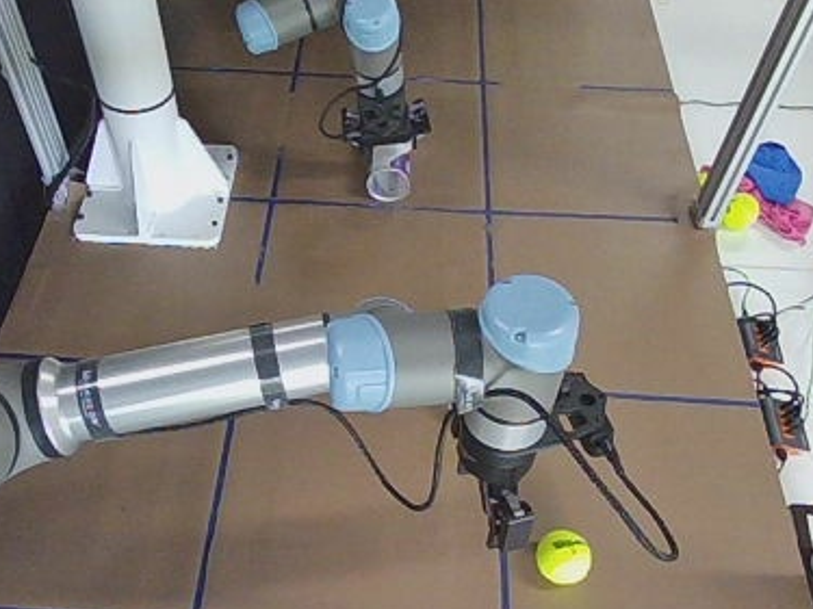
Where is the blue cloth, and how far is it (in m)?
(775, 172), 1.647 m
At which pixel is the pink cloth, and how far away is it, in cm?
(796, 217), 158.0 cm
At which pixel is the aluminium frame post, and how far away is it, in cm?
(772, 87), 120.1 cm
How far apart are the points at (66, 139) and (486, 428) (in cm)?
105.8
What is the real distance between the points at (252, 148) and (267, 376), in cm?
97.1
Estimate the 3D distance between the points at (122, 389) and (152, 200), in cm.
76.9
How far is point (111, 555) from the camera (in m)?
1.075
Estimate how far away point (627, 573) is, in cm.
106.2
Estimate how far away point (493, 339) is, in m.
0.603
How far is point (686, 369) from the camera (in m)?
1.258
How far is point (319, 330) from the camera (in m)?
0.732
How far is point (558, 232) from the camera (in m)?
1.433
